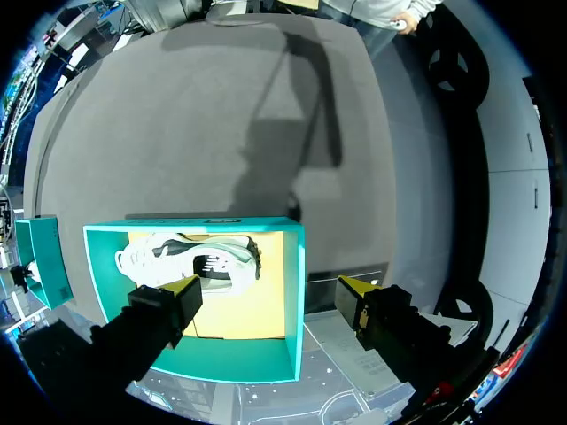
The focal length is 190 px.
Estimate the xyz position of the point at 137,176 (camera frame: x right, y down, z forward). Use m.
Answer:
(-0.309, -0.078, 0.327)

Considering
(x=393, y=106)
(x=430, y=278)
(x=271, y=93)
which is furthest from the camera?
(x=430, y=278)

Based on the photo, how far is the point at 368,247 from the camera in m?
0.39

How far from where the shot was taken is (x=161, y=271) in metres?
0.26

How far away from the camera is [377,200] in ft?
1.26

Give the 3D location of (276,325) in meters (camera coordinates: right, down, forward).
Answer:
(-0.001, 0.257, 0.369)

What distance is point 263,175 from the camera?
0.36 meters

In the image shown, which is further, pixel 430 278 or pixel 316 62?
pixel 430 278

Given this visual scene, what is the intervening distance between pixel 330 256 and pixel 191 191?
1.030ft

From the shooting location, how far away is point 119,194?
1.059 ft

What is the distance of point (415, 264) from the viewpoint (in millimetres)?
408

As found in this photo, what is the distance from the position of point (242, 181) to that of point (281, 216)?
0.329 feet

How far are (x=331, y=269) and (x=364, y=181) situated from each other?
0.670 ft

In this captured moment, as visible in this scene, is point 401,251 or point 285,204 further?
point 401,251

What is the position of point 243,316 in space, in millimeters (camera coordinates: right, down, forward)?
(-74, 229, 360)

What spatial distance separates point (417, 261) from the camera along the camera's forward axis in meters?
0.41

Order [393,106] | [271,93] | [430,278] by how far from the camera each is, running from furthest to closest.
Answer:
1. [430,278]
2. [393,106]
3. [271,93]

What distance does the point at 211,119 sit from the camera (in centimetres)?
33.8

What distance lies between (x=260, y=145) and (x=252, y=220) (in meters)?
0.16

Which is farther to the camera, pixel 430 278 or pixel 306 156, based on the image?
pixel 430 278

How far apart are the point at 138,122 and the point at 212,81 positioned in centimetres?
20.1

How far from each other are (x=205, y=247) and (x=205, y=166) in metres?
0.17

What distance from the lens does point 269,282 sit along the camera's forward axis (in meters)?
0.36
